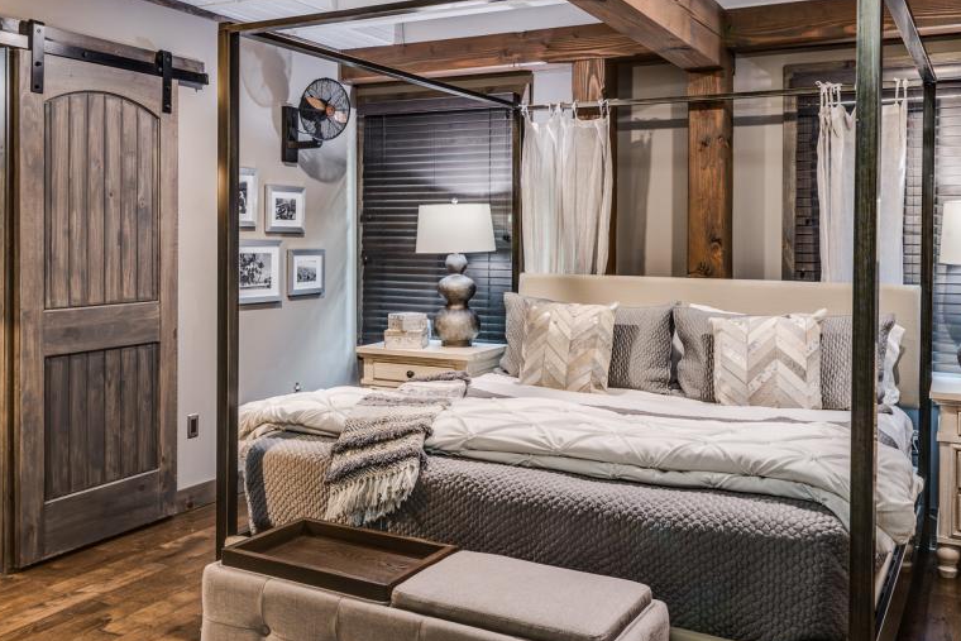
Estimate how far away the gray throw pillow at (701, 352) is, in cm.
366.6
